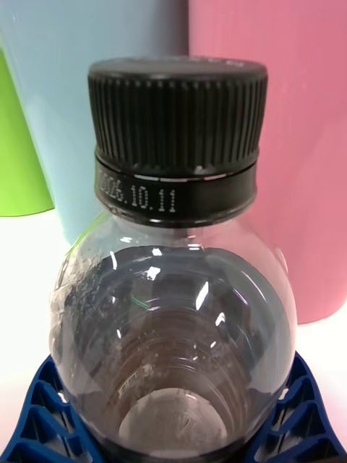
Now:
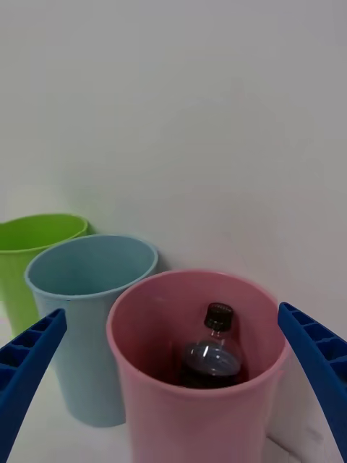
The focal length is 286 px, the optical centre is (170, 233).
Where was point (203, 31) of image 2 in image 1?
out of view
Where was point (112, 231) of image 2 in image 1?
out of view
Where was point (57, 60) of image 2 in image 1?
out of view
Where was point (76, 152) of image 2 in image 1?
out of view
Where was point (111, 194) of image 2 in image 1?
out of view
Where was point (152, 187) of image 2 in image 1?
out of view
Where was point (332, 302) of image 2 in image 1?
out of view
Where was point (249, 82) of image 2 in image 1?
out of view
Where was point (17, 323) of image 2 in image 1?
out of view
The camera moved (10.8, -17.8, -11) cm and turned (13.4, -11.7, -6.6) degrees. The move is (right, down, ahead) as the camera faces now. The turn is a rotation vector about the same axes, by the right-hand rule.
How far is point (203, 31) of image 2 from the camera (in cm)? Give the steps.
Same point in image 1: out of view, so can't triangulate
Estimated depth: about 26.9 cm
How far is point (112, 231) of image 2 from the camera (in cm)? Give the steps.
Same point in image 1: out of view, so can't triangulate
Estimated depth: about 47.1 cm
